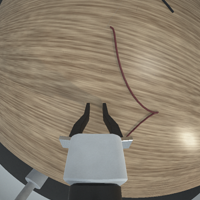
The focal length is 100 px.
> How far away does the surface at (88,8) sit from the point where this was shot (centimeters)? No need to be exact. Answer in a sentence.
The range from the camera to the surface at (88,8) is 14 cm.
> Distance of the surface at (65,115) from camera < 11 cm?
No.
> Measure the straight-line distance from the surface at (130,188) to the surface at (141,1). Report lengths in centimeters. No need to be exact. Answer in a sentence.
From the surface at (130,188) to the surface at (141,1) it is 49 cm.
